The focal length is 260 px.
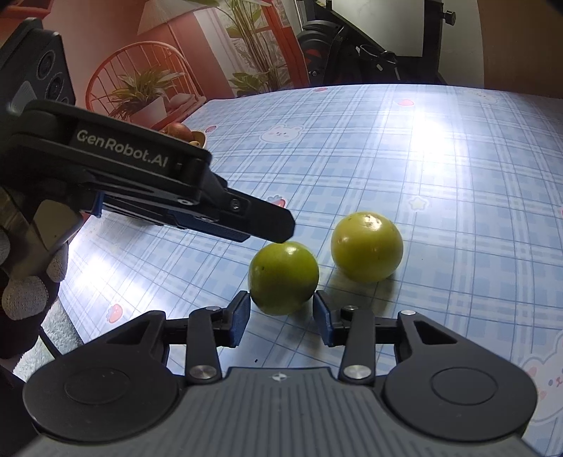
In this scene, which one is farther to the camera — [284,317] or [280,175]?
[280,175]

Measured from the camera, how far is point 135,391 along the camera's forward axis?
45mm

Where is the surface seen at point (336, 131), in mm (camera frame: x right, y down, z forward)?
(73, -128, 314)

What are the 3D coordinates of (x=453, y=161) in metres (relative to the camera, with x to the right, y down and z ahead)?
(0.174, -0.070, 0.214)

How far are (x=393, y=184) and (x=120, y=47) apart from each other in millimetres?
949

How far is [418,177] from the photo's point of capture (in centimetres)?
21.9

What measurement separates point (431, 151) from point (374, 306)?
0.591 feet

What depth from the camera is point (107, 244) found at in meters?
0.340

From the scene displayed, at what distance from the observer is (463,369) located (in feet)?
0.156

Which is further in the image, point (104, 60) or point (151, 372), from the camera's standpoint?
point (104, 60)

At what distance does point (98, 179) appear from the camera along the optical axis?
0.257 ft

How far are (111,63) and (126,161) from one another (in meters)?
0.932

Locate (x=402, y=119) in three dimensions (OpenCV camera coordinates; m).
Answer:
(0.159, -0.144, 0.289)

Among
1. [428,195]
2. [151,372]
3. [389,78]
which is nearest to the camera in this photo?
[151,372]

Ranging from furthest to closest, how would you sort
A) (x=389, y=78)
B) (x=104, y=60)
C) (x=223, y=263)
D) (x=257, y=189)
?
(x=389, y=78)
(x=104, y=60)
(x=257, y=189)
(x=223, y=263)

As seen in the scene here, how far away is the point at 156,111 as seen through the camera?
0.818 m

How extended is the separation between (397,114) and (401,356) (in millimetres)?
324

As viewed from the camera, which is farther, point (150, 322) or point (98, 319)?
point (98, 319)

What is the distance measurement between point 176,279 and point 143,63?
86.1cm

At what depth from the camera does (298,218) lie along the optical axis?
238mm

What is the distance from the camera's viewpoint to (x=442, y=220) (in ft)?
0.595

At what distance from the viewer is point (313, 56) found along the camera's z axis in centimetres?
104.4

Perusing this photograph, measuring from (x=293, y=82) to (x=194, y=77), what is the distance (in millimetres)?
452
